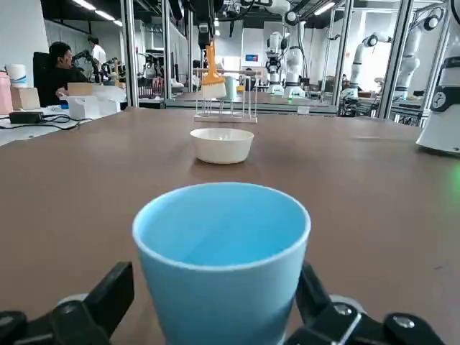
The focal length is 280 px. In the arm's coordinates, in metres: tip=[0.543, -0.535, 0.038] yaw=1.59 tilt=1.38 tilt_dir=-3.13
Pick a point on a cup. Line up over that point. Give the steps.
Cup: at (221, 251)
Going straight down, the gripper lands at: (216, 269)
Error right in the picture ~ 0.003 m
Error up in the picture ~ 0.007 m
Picture right, in the arm's axes = (cos(yaw), sin(yaw)) = (cos(1.59), sin(1.59)) = (-0.019, 1.000)
Picture up, in the arm's axes = (-sin(yaw), cos(yaw)) = (-1.000, -0.019)
Move = error right * picture right + error up * picture up = 0.003 * (-0.019, 1.000) + 0.007 * (-1.000, -0.019) = (-0.007, 0.003) m
Goal = tip + move = (0.543, -0.535) + (-0.007, 0.003) = (0.536, -0.532) m
Distance to move = sqrt((-0.007)**2 + 0.003**2) = 0.008 m
Lined up already (within 0.02 m)? 0.008 < 0.02, so yes
